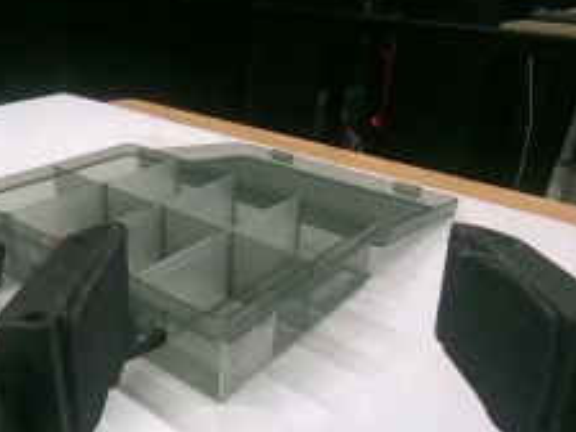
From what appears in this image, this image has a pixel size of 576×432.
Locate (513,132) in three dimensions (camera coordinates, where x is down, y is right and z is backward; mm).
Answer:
(-247, 667, -1749)

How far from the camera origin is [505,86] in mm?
1717

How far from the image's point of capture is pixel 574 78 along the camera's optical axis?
1.644 m

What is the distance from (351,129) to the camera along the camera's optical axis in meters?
2.132

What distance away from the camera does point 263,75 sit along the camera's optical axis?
55.97 inches

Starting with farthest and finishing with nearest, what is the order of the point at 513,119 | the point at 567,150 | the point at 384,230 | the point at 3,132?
the point at 513,119 → the point at 567,150 → the point at 3,132 → the point at 384,230

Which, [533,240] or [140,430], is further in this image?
[533,240]

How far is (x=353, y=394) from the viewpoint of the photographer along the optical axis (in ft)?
0.768

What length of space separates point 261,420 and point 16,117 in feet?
1.648

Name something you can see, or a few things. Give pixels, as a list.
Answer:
- open grey organiser box (186, 243)

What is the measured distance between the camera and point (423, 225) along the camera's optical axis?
0.378 metres

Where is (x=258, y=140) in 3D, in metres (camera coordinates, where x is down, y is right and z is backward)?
(-0.082, -0.034, -0.616)

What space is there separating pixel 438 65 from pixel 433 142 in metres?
0.222

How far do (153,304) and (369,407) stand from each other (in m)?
0.097

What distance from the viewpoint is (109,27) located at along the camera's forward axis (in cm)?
142.5

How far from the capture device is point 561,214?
477mm

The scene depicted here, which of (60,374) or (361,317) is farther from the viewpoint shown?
(361,317)

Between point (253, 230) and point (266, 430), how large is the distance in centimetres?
11.1
